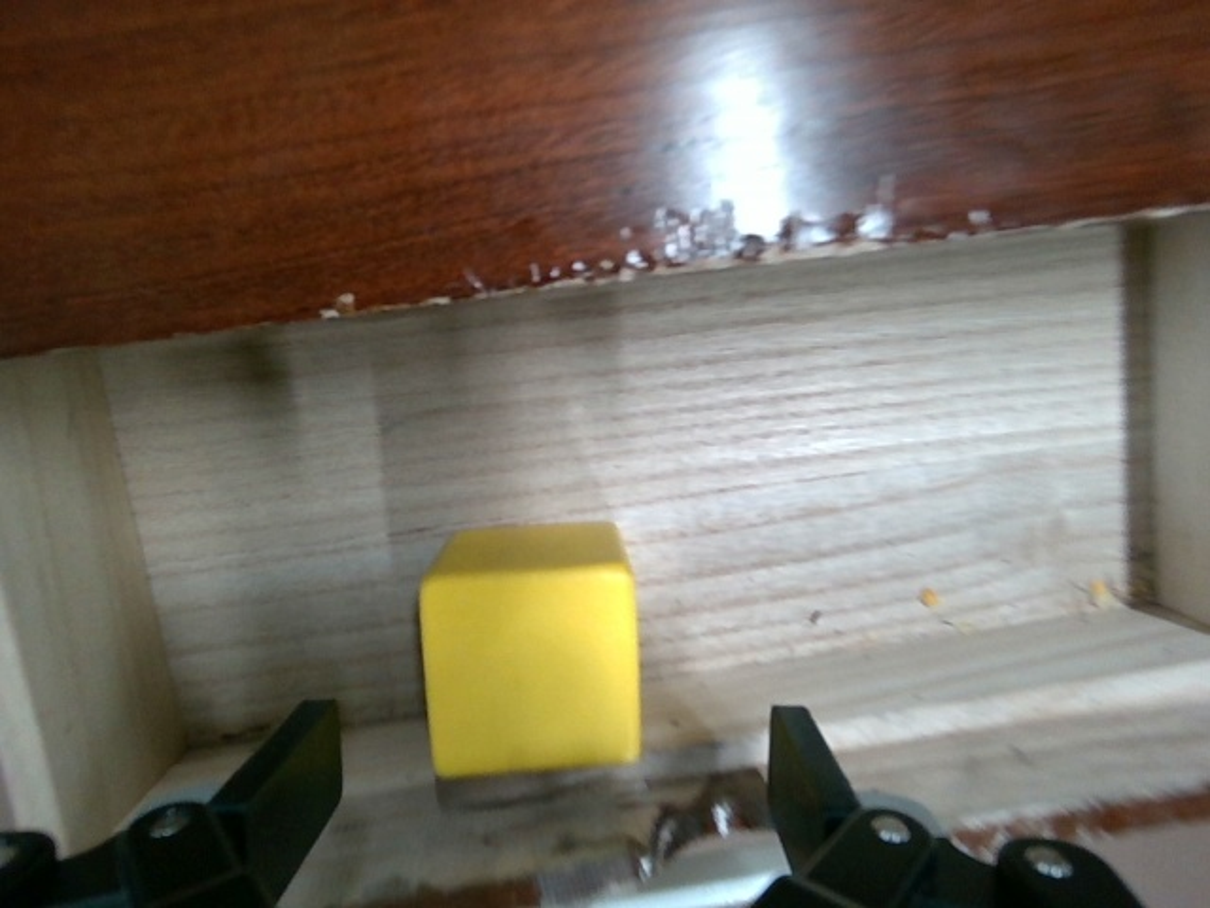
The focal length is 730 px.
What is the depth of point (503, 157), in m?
0.118
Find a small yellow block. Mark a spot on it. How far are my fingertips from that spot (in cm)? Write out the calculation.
Where the fingertips would meet: pixel (561, 723), depth ≈ 16.4 cm
Small yellow block: pixel (530, 649), depth ≈ 16.9 cm
Ahead = object depth - fingertip depth = 16.9 - 16.4 = 0.5 cm
Right of the fingertips ≈ -0.8 cm
Down from the fingertips ≈ -1.5 cm
Distance = sqrt(ahead^2 + right^2 + down^2) = sqrt(0.5^2 + (-0.8)^2 + (-1.5)^2) = 1.8 cm
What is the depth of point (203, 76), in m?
0.114
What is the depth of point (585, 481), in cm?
20.8
